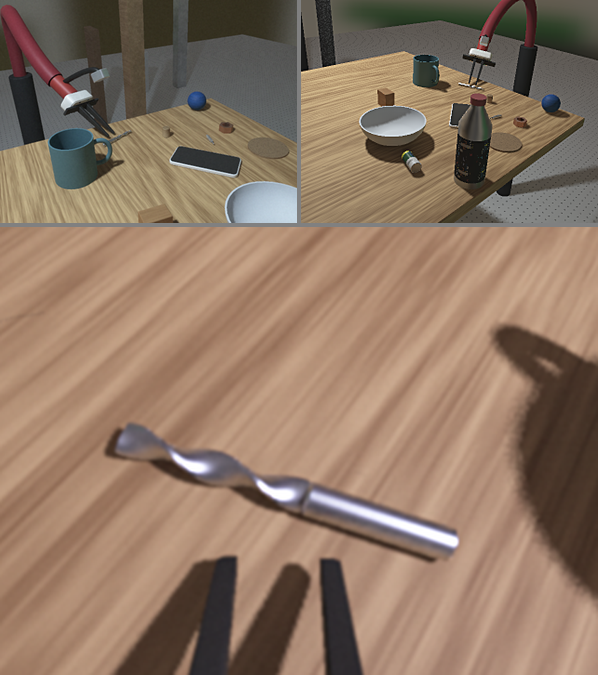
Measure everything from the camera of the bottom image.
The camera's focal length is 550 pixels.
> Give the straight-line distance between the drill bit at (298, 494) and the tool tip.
Around 19 mm.
